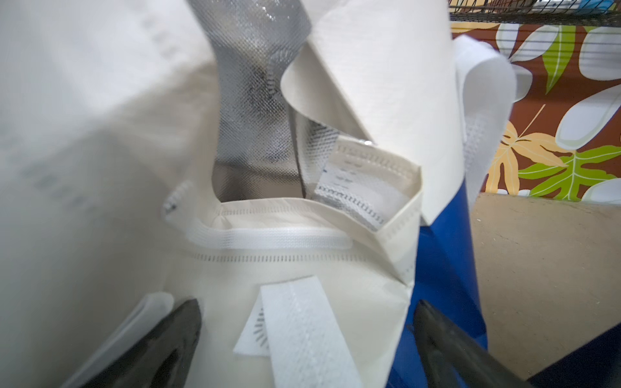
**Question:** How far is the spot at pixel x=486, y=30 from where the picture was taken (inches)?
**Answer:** 14.6

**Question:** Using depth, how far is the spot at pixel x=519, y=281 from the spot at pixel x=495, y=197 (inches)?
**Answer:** 9.0

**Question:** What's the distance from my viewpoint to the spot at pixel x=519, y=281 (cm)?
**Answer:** 27.7

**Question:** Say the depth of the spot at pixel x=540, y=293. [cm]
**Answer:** 26.4

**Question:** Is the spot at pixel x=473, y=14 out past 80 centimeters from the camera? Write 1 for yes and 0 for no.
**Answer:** 0

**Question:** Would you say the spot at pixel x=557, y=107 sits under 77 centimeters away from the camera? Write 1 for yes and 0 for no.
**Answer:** 1

